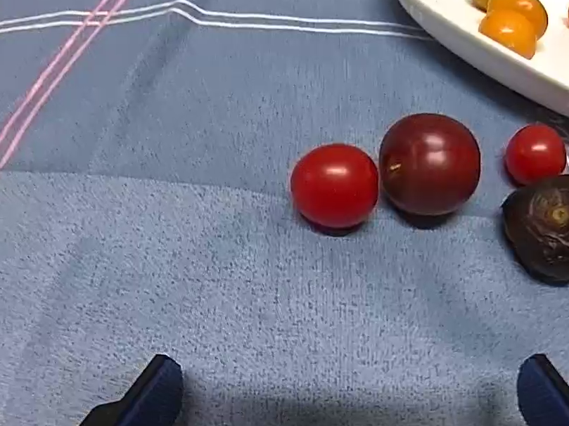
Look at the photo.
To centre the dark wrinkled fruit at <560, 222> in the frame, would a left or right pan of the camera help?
right
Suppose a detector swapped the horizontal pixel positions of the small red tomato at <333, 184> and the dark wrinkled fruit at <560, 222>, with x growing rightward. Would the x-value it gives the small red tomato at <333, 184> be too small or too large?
too large
